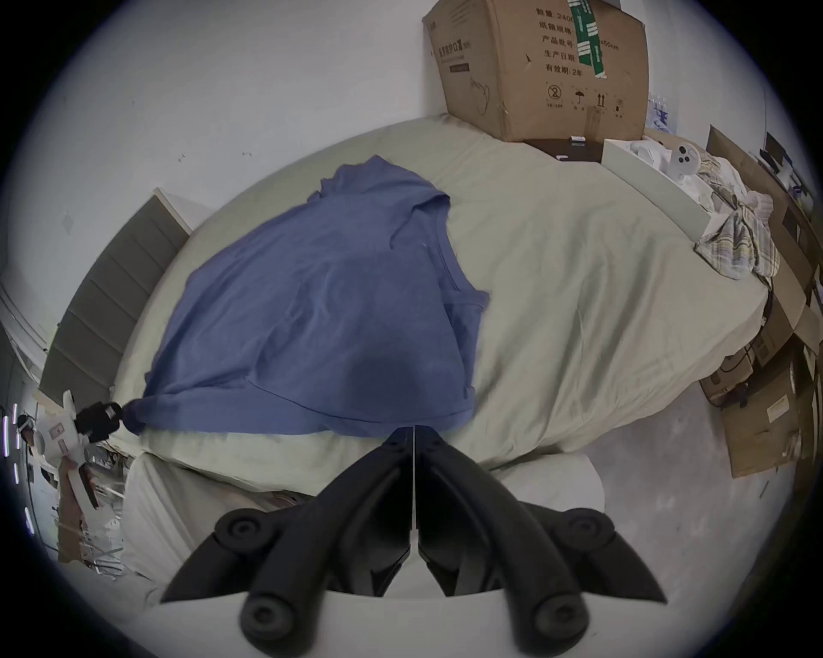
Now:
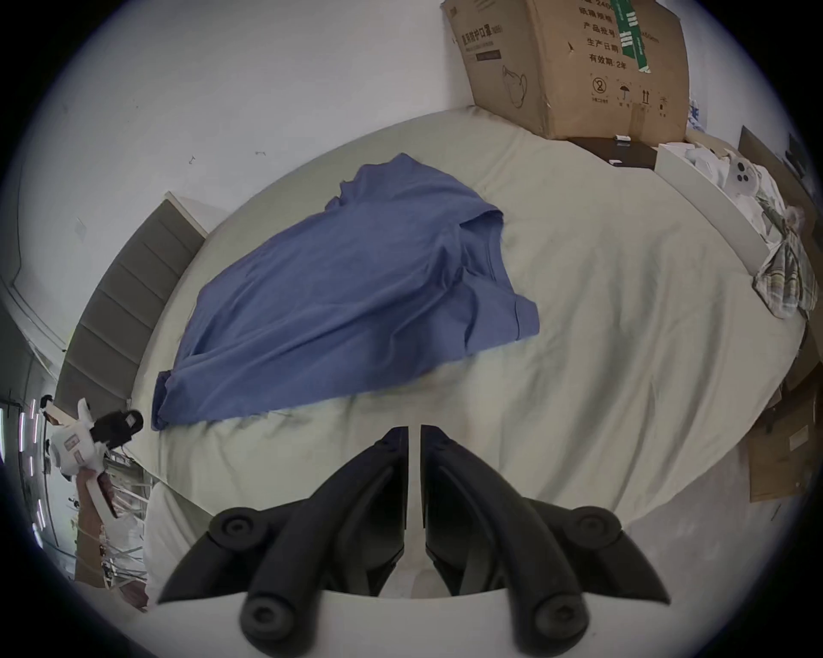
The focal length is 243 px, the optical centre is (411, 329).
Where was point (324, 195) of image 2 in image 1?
[306, 190]
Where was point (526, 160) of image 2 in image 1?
[480, 158]
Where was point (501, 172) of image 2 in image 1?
[456, 169]
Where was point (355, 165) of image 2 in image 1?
[335, 165]
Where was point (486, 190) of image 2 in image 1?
[442, 182]
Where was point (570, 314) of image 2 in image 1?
[498, 264]
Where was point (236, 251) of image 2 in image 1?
[223, 241]
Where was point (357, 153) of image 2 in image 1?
[337, 155]
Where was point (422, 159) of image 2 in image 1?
[392, 160]
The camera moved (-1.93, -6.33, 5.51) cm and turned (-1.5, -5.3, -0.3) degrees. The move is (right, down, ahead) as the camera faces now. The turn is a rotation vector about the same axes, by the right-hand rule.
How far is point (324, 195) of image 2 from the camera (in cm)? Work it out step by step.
Same point in image 1: (306, 190)
Lens distortion: too large to triangulate
Estimated depth ≈ 47.4 cm
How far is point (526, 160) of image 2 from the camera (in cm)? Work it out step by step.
Same point in image 1: (480, 158)
Lens distortion: too large to triangulate
Estimated depth ≈ 32.5 cm
